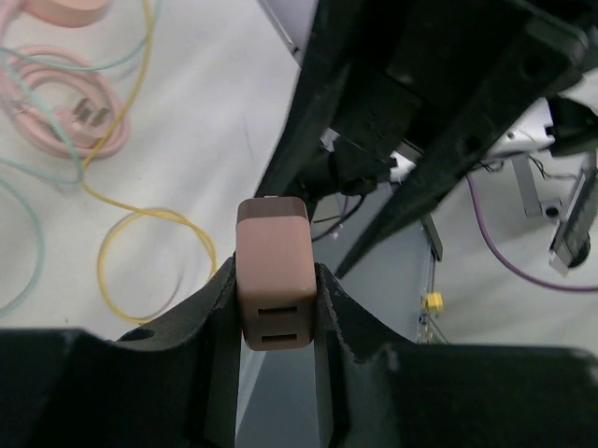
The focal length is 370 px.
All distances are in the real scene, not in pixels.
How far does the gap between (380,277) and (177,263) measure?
46.2 centimetres

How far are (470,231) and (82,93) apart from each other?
3.384ft

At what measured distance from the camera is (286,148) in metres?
0.165

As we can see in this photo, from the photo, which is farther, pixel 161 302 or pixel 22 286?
pixel 161 302

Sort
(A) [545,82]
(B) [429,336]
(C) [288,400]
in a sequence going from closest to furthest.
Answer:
(A) [545,82] → (C) [288,400] → (B) [429,336]

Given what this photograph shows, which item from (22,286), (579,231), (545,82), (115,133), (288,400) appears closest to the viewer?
(545,82)

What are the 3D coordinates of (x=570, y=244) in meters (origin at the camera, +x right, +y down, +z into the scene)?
(0.491, 0.032, 0.651)

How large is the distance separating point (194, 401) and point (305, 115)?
125 millimetres

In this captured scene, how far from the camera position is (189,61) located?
45.0cm

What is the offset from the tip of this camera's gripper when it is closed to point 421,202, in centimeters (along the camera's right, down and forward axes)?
(6.0, -2.8, 1.1)

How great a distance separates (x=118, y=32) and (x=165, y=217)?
202mm

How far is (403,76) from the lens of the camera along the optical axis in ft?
0.536

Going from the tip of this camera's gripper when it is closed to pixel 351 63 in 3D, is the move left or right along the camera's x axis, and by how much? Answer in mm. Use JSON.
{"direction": "right", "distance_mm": 30}

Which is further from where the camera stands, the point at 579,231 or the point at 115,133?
the point at 579,231

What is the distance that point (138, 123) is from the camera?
1.237ft

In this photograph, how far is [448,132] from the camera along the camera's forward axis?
0.145 meters

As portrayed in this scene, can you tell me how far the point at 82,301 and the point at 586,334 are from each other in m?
1.355

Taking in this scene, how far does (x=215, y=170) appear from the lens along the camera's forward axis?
1.469 ft

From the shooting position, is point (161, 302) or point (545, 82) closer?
point (545, 82)

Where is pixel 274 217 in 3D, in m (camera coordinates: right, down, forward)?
(-0.008, -0.003, 0.129)

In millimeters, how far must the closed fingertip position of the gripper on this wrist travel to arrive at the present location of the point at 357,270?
535

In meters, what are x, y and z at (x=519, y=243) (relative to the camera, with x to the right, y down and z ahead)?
(0.632, 0.048, 1.035)

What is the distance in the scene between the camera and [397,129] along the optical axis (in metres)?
0.187

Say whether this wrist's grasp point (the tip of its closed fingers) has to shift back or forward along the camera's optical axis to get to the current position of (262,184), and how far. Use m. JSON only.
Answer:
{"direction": "forward", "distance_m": 0.022}

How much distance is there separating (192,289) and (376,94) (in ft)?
0.949

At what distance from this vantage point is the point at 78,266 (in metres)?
0.305

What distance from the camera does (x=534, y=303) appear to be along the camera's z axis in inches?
45.69
